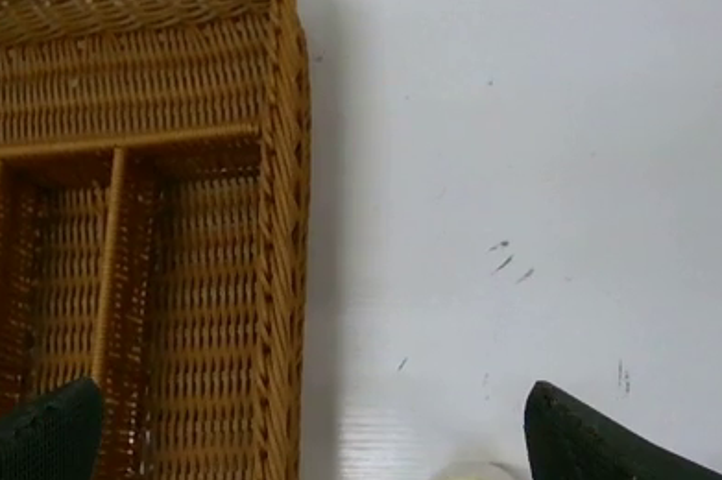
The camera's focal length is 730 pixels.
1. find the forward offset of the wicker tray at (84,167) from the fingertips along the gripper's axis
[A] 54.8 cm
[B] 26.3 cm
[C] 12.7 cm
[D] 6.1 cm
[B]
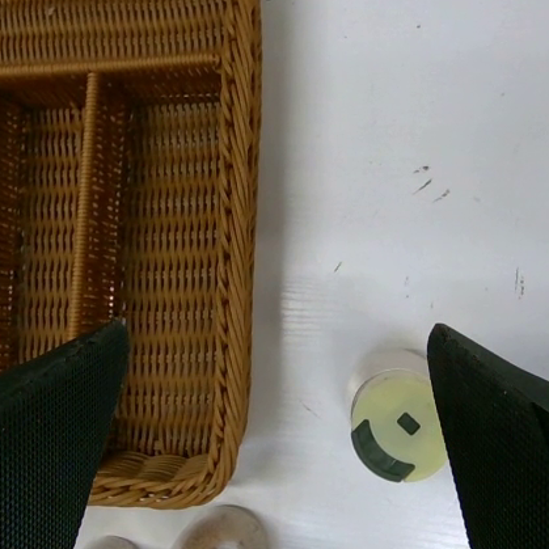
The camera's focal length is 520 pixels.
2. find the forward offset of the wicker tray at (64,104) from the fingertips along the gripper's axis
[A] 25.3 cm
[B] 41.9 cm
[A]
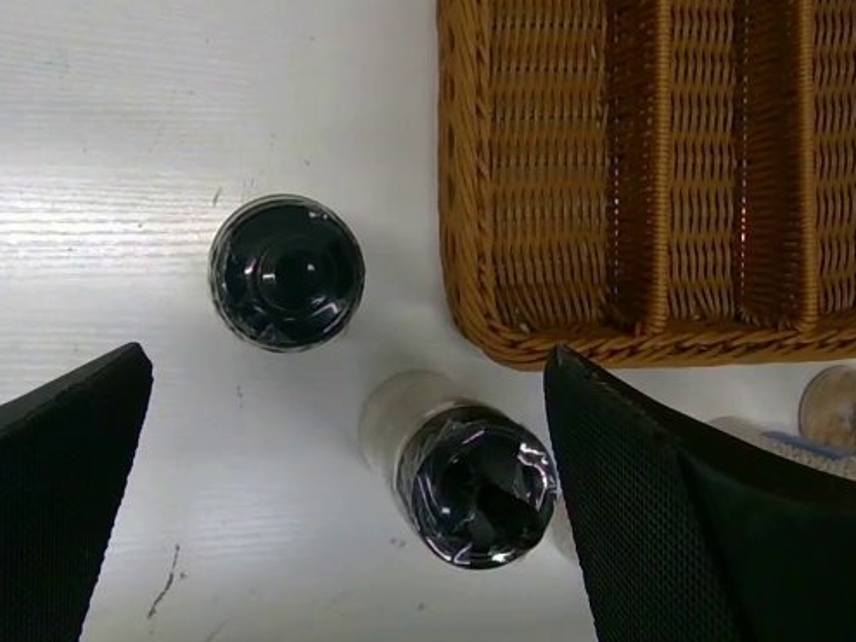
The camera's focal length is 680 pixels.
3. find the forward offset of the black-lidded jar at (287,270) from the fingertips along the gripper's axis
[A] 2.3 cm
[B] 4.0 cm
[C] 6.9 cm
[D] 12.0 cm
[C]
